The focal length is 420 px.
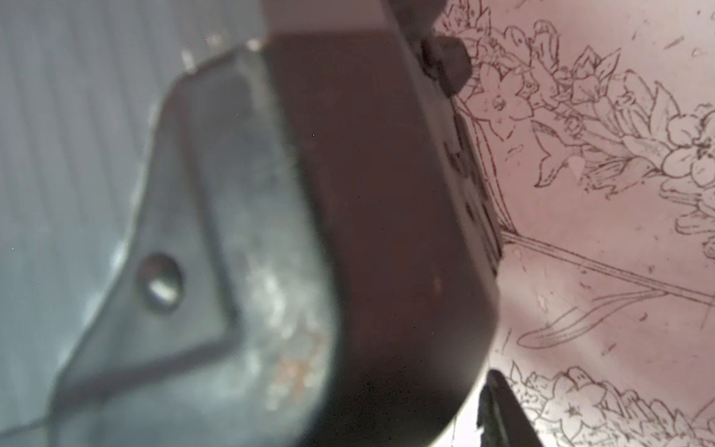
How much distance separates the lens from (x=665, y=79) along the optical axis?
112 millimetres

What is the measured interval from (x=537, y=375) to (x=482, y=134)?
0.076 meters

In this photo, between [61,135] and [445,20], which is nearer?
[61,135]

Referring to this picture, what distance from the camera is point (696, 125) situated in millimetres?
111

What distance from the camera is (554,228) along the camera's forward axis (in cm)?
12.9

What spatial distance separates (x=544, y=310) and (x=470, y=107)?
6.7 cm

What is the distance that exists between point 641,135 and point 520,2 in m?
0.056

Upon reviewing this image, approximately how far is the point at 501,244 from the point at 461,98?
4.8 cm

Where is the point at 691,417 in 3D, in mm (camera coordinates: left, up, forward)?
(-102, -55, 121)

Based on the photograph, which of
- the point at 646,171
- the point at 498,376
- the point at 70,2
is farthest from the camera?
the point at 646,171

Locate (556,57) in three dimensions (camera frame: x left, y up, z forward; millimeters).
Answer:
(-65, 50, 122)

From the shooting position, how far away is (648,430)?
126 millimetres

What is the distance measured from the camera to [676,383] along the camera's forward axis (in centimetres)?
12.1

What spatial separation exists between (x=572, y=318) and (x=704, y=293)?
39mm

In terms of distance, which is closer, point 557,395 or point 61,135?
point 61,135

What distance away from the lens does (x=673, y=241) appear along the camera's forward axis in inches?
4.60

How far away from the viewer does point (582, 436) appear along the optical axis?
5.24 inches

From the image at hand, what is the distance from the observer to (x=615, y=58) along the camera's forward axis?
116mm

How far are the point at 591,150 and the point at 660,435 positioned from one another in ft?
0.276

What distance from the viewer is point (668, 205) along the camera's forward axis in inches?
4.57

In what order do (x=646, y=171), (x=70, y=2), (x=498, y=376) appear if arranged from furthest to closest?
(x=646, y=171) → (x=498, y=376) → (x=70, y=2)

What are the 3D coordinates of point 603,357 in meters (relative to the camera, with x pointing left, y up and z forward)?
(-0.078, -0.039, 0.128)
